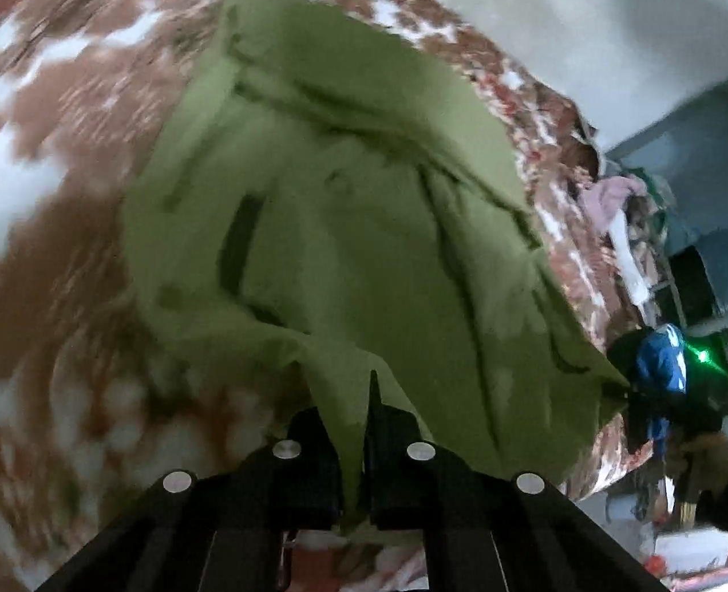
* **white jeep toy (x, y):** not in this picture
* **measured depth of the green garment near column 347, row 218 (cm):** 32
